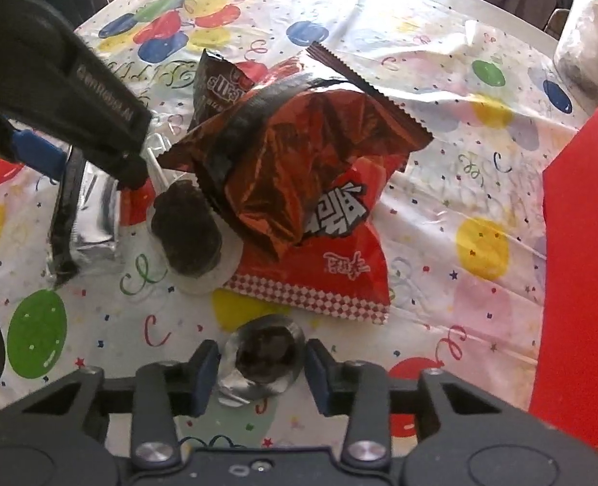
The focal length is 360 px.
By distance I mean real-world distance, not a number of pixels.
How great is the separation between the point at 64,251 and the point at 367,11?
1.157 feet

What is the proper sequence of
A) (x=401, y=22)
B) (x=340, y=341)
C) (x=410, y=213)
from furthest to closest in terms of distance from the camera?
(x=401, y=22), (x=410, y=213), (x=340, y=341)

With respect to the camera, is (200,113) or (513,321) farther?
(200,113)

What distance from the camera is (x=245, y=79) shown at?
206 mm

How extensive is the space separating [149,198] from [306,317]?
113 millimetres

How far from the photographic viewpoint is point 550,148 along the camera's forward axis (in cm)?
25.7

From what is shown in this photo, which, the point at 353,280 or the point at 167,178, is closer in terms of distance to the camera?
the point at 353,280

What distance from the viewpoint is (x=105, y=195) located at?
0.176 m

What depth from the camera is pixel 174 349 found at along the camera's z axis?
164 millimetres

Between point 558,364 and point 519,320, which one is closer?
point 558,364

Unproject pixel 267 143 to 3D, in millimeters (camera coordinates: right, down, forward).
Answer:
(-11, -36, 127)

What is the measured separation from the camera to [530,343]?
18.0cm

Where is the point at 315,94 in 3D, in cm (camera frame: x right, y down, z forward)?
(0.7, -5.5, 12.6)

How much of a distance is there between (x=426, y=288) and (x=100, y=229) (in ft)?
0.587

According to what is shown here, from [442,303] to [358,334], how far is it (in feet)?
0.172

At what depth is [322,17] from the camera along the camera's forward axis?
30.3 cm

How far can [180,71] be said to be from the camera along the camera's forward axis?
25.0cm

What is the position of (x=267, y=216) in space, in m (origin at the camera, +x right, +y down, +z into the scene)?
(-0.012, -0.010, 0.137)

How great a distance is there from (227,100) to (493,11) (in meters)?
0.440

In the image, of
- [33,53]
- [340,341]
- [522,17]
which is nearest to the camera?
[33,53]

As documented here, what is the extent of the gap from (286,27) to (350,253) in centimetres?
24.0

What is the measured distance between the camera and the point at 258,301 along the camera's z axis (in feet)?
0.578

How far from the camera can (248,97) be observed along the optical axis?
132 mm
